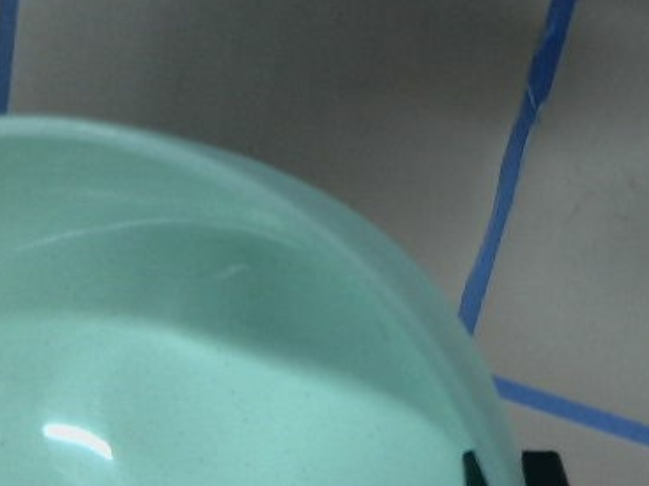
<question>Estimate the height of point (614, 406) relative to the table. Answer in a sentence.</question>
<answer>Measured up from the table, point (614, 406) is at 0.0 centimetres.</answer>
